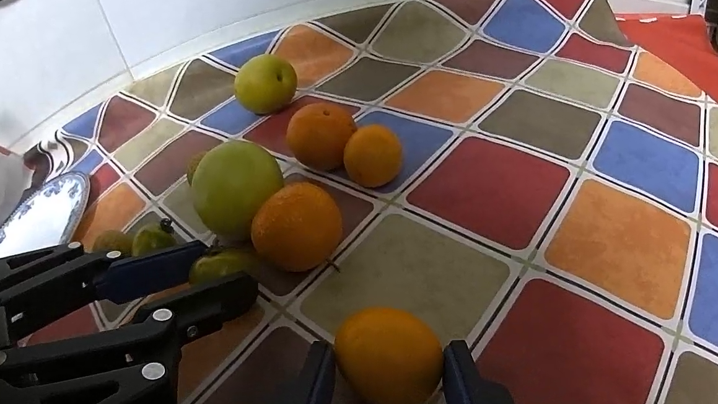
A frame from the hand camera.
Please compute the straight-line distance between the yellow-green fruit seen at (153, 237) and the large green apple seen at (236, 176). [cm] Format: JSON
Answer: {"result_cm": 6.1}
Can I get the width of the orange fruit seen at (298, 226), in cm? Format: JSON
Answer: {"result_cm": 3.6}
